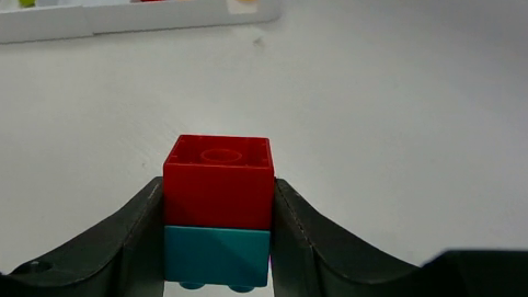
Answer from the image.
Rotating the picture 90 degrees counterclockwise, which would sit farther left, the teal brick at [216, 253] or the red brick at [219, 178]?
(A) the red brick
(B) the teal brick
A

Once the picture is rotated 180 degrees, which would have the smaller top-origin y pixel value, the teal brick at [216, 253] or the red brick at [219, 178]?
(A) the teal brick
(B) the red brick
A

